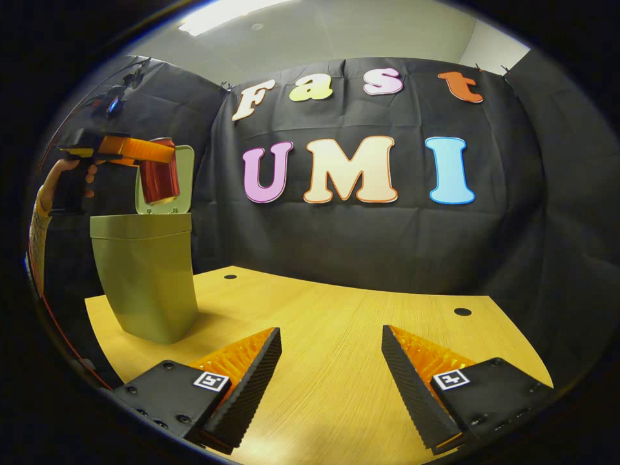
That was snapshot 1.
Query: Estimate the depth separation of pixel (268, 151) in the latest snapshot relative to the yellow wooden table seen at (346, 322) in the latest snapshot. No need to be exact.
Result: 482 millimetres.
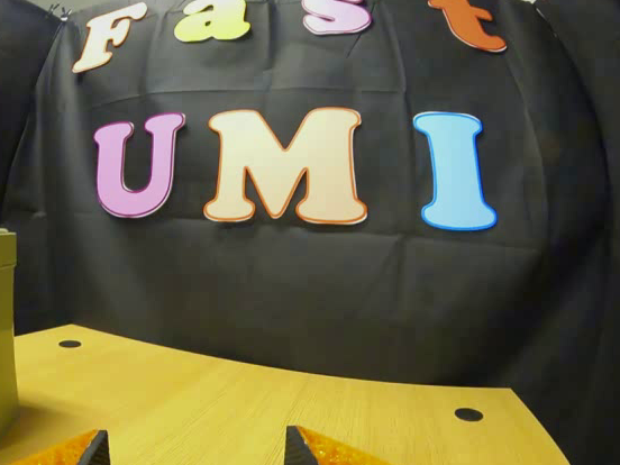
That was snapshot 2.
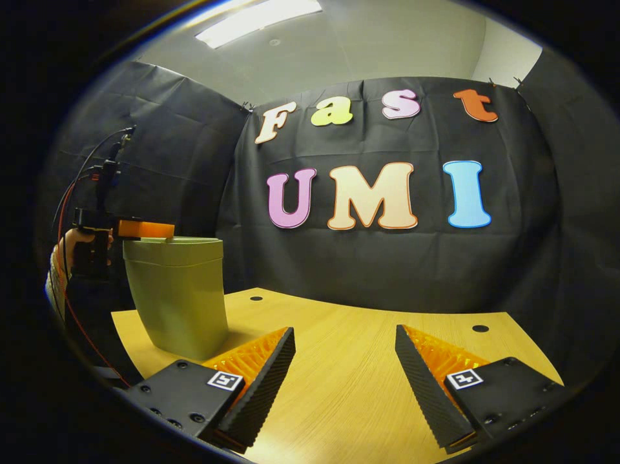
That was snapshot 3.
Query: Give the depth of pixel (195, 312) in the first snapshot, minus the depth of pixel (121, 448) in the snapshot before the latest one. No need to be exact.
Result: 119 millimetres.
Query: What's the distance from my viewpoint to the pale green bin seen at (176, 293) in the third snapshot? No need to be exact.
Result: 314 millimetres.
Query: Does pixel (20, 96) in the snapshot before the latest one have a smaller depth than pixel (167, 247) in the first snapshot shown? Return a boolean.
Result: False
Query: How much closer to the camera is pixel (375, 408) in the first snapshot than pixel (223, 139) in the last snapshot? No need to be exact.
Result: 987 millimetres.
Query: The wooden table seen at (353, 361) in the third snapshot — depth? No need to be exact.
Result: 357 millimetres.
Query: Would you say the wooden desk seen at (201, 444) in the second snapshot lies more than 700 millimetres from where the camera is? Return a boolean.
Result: False
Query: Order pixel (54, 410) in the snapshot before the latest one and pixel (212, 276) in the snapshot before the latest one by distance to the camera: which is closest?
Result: Pixel (54, 410) in the snapshot before the latest one.
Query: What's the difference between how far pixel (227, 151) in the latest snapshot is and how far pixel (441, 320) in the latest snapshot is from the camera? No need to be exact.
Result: 681 millimetres.
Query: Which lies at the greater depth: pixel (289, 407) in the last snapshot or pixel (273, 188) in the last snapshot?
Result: Pixel (273, 188) in the last snapshot.
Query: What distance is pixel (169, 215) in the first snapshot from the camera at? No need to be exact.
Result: 331 millimetres.
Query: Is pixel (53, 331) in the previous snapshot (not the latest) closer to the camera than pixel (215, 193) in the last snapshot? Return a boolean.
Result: True
